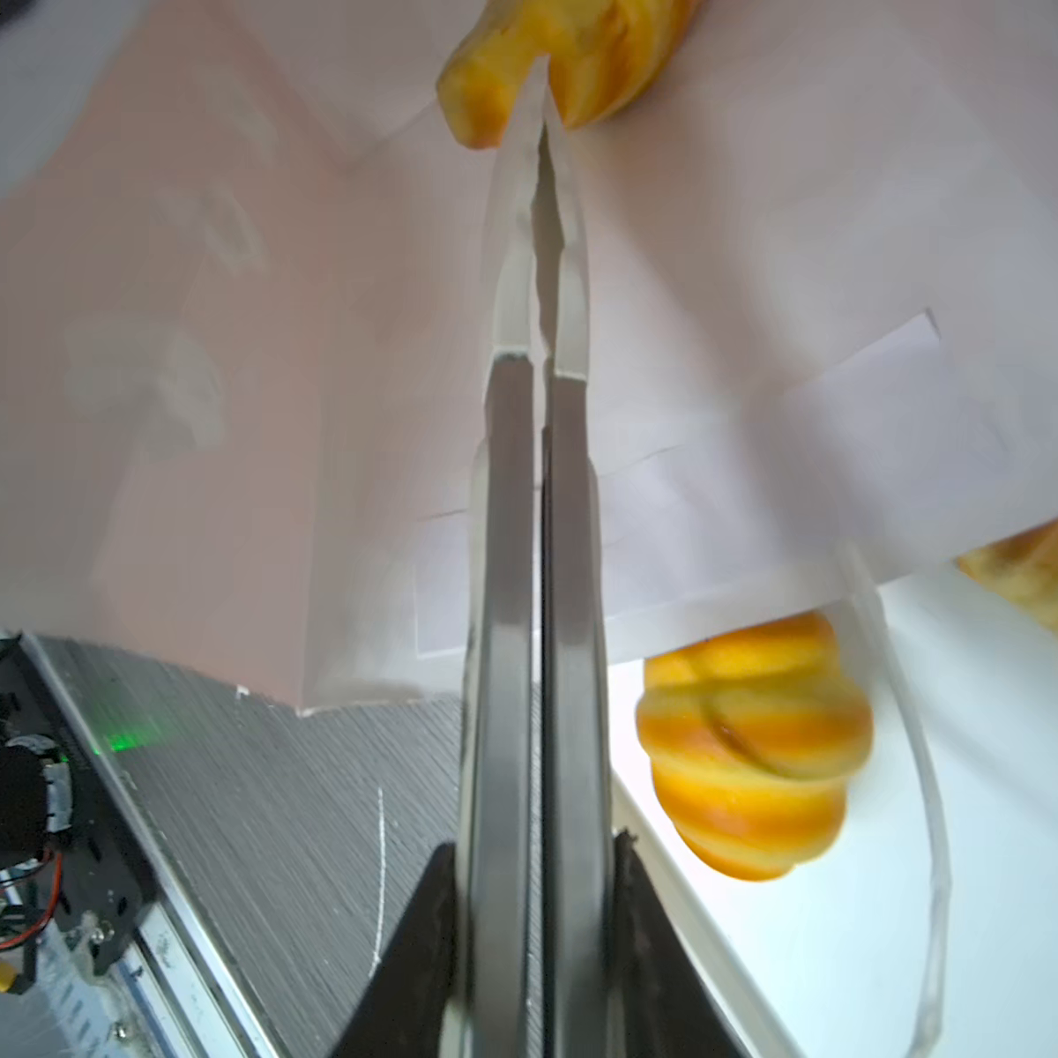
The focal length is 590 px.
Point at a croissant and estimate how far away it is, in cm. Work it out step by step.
Pixel: (751, 711)
Edge pixels: (654, 786), (871, 718)
Size in pixels = √((871 - 654)² + (786 - 718)²) = 227 px
True size ≈ 6.5 cm
Distance from the camera = focal length · true size / size in pixels = 590 · 6.5 / 227 = 16.9 cm
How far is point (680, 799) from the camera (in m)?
0.177
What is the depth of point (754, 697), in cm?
16.4
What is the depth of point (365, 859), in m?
0.272
